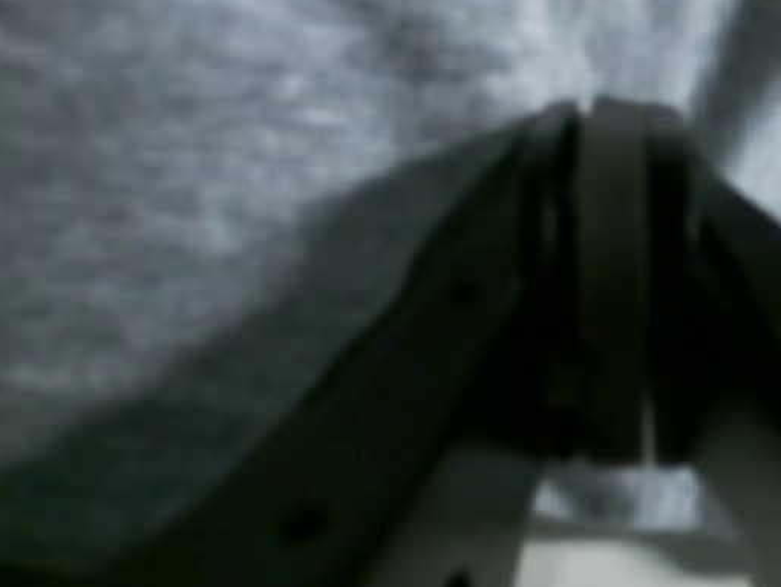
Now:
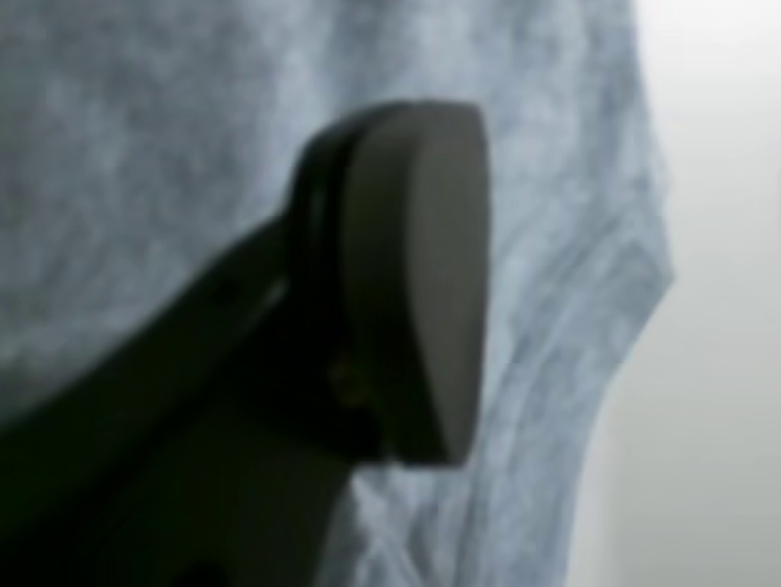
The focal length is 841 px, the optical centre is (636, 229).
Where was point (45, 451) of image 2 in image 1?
on the gripper
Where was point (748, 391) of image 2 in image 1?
out of view
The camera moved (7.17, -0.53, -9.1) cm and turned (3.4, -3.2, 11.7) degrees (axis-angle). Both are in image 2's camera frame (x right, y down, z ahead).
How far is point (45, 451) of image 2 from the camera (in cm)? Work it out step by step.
Same point in image 1: it moves with the camera, so can't triangulate
Depth by eye: about 6.0 cm
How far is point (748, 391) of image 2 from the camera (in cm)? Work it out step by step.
Same point in image 1: out of view, so can't triangulate
Depth by eye: about 25.8 cm
